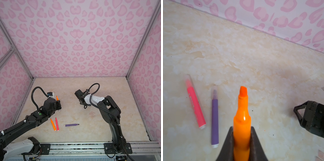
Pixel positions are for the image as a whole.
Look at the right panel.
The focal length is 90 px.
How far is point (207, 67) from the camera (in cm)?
28.0
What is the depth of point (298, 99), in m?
0.328
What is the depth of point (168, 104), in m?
0.208
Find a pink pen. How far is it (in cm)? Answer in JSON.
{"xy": [195, 107], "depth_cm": 21.1}
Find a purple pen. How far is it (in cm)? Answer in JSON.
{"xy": [215, 118], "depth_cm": 21.4}
